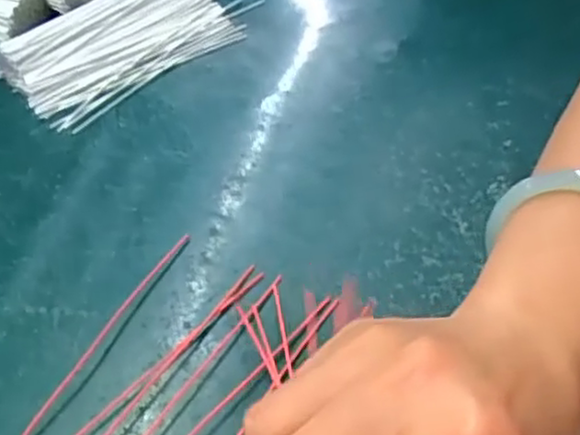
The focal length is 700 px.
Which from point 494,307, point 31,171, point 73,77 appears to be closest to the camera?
point 494,307

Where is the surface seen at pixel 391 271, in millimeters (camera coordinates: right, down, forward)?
(47, 26, 340)

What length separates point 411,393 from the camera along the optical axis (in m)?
0.208

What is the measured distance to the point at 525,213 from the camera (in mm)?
307

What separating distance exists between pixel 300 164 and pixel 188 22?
0.139m

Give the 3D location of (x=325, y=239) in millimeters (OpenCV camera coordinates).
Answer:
(17, 11, 351)

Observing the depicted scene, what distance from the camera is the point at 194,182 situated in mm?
368

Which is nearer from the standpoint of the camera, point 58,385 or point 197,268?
point 58,385

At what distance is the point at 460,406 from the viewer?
0.659ft

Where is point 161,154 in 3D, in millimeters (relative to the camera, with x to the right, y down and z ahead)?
(-71, -34, 381)

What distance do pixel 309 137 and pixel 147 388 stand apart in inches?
6.86

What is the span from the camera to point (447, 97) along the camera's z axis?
424mm

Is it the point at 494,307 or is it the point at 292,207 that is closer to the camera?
the point at 494,307

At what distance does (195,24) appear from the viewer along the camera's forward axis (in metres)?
0.455

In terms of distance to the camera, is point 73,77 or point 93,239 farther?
point 73,77

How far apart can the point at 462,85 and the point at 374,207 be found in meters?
0.112

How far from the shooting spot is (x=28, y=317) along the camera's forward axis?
0.309m

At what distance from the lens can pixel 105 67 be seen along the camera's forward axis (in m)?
0.420

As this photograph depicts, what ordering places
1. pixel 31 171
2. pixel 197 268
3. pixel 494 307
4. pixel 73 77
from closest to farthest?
pixel 494 307 → pixel 197 268 → pixel 31 171 → pixel 73 77

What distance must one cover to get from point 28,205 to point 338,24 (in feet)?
0.736

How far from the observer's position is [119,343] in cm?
30.4

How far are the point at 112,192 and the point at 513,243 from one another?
19.5 centimetres

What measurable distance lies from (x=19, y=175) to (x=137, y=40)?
0.411ft
